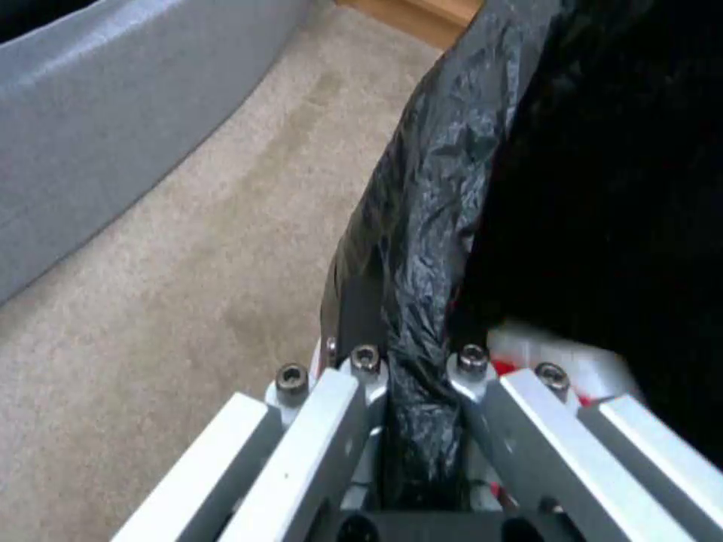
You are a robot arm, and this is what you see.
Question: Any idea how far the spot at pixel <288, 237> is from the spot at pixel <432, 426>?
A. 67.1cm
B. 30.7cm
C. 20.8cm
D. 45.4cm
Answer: D

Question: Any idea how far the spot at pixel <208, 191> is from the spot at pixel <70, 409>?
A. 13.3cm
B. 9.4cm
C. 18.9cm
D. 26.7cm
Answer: D

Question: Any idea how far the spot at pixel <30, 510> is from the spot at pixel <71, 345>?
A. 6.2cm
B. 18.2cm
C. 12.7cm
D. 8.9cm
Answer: C

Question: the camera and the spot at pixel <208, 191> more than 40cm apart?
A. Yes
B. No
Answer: A

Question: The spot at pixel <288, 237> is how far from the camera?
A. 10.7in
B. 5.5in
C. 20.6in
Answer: C

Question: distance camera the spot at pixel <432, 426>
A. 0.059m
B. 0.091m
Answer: B

